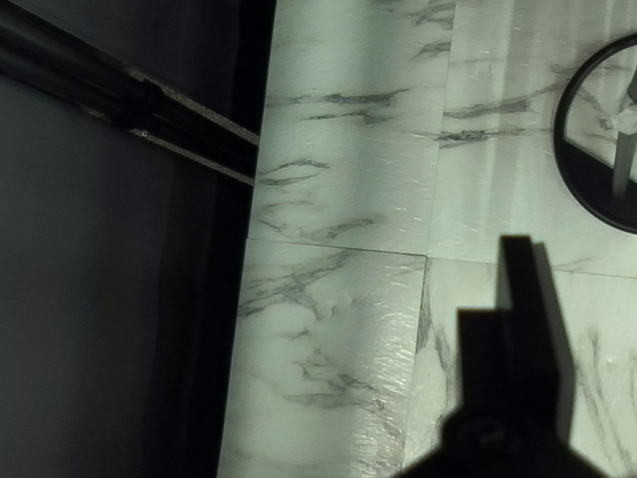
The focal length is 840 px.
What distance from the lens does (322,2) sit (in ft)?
2.446

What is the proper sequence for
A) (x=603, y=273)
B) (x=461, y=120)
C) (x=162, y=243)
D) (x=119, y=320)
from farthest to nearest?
(x=162, y=243) > (x=119, y=320) > (x=461, y=120) > (x=603, y=273)

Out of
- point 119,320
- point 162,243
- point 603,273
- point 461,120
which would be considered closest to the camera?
point 603,273

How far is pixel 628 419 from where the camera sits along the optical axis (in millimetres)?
623

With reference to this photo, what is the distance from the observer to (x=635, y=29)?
65.8 centimetres

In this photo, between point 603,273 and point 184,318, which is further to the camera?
point 184,318

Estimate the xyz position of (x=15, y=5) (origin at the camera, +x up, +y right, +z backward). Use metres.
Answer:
(0.155, -0.200, -0.614)

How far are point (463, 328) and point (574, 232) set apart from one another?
0.549 metres

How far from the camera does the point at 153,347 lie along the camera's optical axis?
82.3cm

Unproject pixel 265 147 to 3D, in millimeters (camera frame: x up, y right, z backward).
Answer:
(77, -43, -742)

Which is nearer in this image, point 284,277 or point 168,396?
point 284,277

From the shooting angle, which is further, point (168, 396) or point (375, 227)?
point (168, 396)

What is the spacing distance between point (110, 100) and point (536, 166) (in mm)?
351

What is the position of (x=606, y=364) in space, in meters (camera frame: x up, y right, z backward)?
(-0.096, 0.221, -0.633)

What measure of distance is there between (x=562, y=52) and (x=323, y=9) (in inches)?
8.11

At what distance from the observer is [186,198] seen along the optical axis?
870mm

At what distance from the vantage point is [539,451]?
101 mm

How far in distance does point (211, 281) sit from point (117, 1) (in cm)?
28.7

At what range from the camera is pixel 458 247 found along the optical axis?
680mm

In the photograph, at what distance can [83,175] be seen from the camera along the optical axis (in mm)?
718

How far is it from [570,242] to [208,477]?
36.9 centimetres

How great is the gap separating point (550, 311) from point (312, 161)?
2.006ft

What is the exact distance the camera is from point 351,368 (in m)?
0.695
